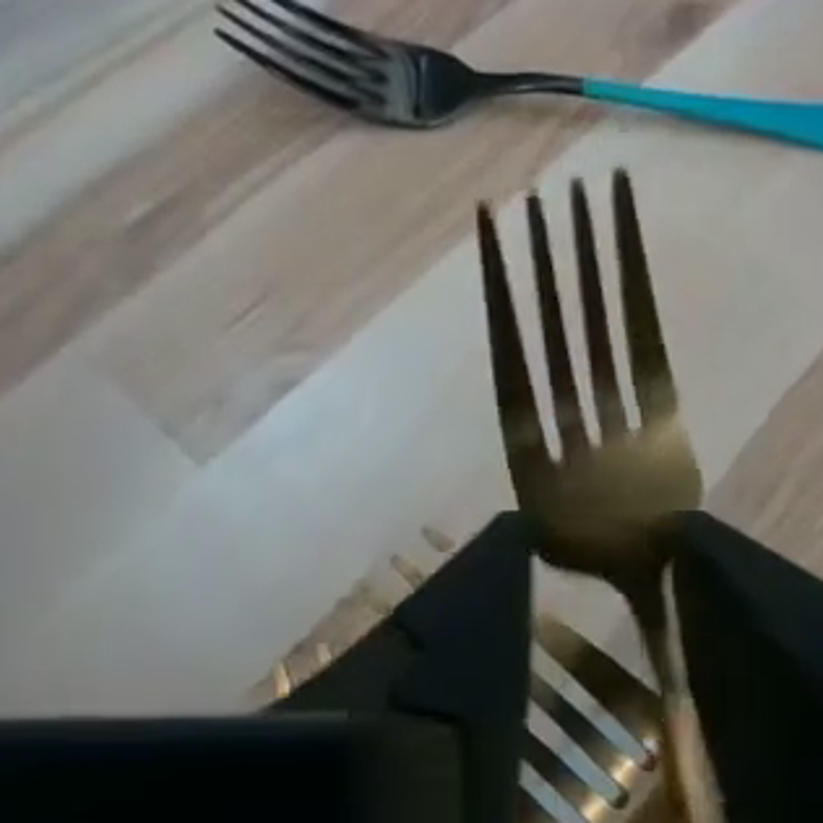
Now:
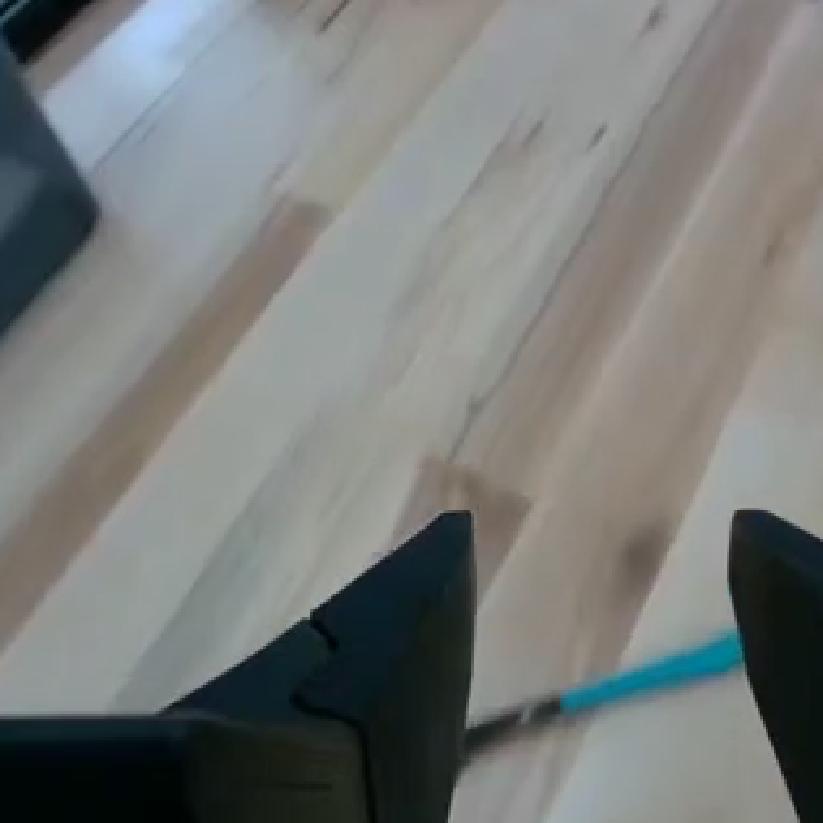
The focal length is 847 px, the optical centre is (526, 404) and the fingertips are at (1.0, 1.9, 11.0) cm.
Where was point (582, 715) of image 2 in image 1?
[599, 106]
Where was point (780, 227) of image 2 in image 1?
out of view
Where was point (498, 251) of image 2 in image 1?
out of view
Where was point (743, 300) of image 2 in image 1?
out of view
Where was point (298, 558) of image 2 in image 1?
out of view
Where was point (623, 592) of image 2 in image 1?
[662, 37]
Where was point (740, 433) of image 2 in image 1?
out of view
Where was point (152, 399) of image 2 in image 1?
out of view
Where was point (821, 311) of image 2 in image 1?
out of view
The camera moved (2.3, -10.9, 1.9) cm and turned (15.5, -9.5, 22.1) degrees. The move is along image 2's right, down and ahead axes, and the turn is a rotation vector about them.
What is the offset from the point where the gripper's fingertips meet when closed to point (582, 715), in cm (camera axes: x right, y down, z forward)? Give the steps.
Match in image 1: (599, 106)
Lens distortion: small
Without the rotation = (599, 106) rotated by (-15.5, 9.5, -22.1) degrees = (661, 307)
Shift in y = 307 - 715 = -408 px
Pixels from centre = 307 - 404 = -97 px
Depth = (focal length * move down - pixels from centre * move ahead) / shift = (847 * (-10.9) - (-97) * 1.9) / (-408) = (-9232.3 - (-184.3)) / (-408) = -9048 / (-408) = 22.2 cm
Right of the camera = (x - centre x) * depth / focal length = (582 - 526) * 22.2 / 847 = 1.5 cm
Down from the camera = (y - centre y) * depth / focal length = (715 - 404) * 22.2 / 847 = 8.2 cm
Offset = (right, down, depth) - fingertips = (1.5, 8.2, 22.2) - (1.0, 1.9, 11.0) = (0.5, 6.3, 11.2) cm
Is that point where the fingertips would close? no
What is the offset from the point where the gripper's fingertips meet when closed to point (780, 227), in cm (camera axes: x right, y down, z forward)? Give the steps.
Match in image 1: out of view, so can't triangulate
Depth ≈ 30.3 cm
Right of the camera = (x - centre x) * depth / focal length = (780 - 526) * 30.3 / 847 = 9.1 cm
Down from the camera = (y - centre y) * depth / focal length = (227 - 404) * 30.3 / 847 = -6.3 cm
Offset = (right, down, depth) - fingertips = (9.1, -6.3, 30.3) - (1.0, 1.9, 11.0) = (8.1, -8.2, 19.3) cm
Is that point where the fingertips would close? no
